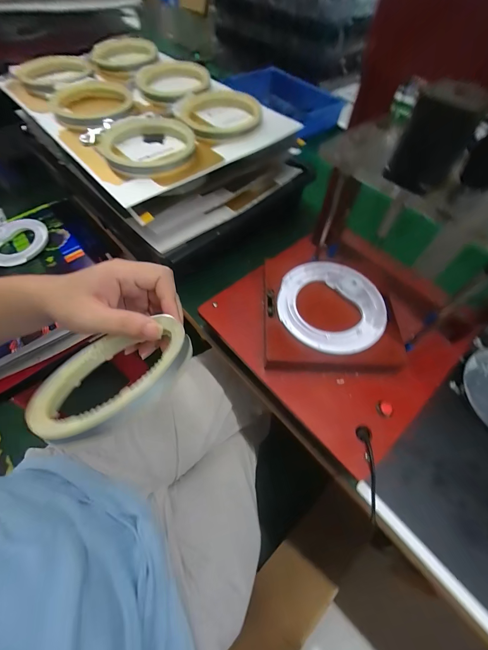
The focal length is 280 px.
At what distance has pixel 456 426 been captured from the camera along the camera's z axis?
0.345 metres

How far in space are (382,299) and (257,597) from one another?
2.228 ft

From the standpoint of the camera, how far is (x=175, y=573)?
0.354 metres

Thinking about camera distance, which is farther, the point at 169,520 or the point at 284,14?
the point at 284,14

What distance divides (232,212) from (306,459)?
0.625m

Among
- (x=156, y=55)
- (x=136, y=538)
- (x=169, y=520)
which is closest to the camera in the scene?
(x=136, y=538)

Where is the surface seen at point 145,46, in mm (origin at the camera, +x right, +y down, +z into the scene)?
(-192, -543, 543)

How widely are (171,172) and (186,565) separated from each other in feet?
1.682

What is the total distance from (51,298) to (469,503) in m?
0.490

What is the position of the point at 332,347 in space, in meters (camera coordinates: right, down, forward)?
(0.102, 0.026, 0.323)

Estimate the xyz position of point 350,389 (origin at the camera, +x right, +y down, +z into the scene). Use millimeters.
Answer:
(125, 76, 328)

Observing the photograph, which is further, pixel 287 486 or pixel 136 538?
pixel 287 486

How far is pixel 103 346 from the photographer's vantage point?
0.879ft

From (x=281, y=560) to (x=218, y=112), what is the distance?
0.925m

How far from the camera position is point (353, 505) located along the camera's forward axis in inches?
26.43

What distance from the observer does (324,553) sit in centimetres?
65.5

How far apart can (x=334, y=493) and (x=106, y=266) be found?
73.2 cm

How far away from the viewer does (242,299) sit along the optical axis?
0.396 m

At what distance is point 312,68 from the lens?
0.846 m

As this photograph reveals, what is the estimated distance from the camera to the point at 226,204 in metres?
0.454

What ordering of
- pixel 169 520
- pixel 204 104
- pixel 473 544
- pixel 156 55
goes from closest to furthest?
pixel 473 544 < pixel 169 520 < pixel 204 104 < pixel 156 55

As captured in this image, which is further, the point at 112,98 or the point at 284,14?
the point at 284,14

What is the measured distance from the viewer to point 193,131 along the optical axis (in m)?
0.398
